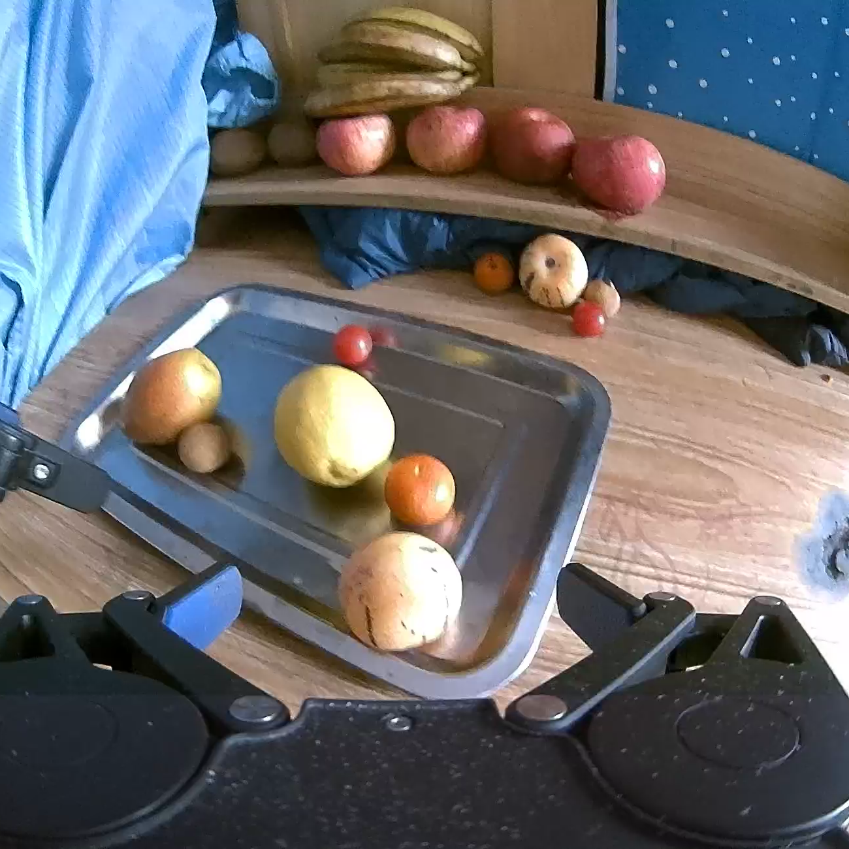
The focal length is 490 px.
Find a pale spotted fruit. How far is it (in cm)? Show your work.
Pixel: (400, 592)
Edge pixels: (341, 611), (458, 571)
Apparent size = √((458 - 341)² + (611 - 571)²) = 124 px
Actual size ≈ 4.5 cm
Distance from the camera = focal length · actual size / apparent size = 490 · 4.5 / 124 = 17.8 cm
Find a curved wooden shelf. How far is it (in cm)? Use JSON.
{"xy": [720, 196], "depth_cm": 30.2}
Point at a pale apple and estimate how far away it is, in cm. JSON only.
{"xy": [554, 272], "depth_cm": 29.8}
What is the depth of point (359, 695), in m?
0.175
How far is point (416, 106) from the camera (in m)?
0.315
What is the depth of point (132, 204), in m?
0.327
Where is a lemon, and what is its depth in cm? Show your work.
Pixel: (333, 425)
Edge pixels: (293, 377), (369, 474)
Apparent size = √((369 - 293)² + (474 - 377)²) = 123 px
Actual size ≈ 5.7 cm
Distance from the camera = focal length · actual size / apparent size = 490 · 5.7 / 123 = 22.7 cm
